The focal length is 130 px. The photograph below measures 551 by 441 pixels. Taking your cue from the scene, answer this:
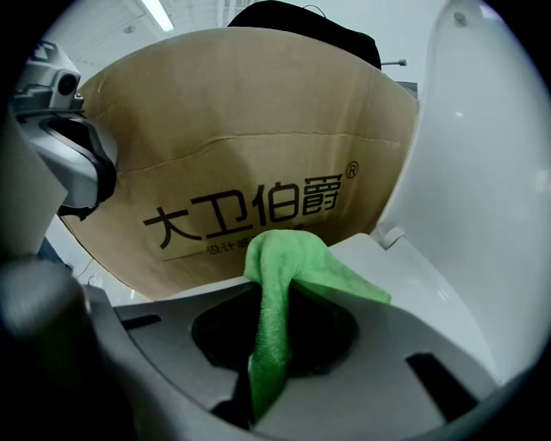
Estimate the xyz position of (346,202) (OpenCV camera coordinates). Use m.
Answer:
(0.150, -0.030, 0.264)

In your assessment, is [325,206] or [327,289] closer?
[327,289]

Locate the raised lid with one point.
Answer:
(491, 189)

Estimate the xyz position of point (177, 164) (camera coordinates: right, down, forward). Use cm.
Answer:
(-12.0, -6.2, 12.7)

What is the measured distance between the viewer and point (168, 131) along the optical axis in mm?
101

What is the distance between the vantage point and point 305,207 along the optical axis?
232 millimetres

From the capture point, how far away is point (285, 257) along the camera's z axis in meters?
0.10

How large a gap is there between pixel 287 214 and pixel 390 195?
0.34 metres

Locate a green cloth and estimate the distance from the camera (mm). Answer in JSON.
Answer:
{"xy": [288, 257], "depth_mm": 101}

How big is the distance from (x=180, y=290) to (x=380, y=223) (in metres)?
0.46

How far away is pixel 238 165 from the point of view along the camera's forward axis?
0.15 meters

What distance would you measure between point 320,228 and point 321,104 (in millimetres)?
233

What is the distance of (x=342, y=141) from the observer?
0.18 meters

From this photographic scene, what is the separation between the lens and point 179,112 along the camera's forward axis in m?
0.09

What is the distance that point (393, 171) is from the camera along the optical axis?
0.26 metres

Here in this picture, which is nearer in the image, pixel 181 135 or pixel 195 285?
pixel 181 135

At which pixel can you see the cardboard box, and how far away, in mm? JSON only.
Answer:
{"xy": [241, 155], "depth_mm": 149}

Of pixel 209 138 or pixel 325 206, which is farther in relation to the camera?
pixel 325 206

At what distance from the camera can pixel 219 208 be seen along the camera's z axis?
18.0 cm

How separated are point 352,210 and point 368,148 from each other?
0.14 metres
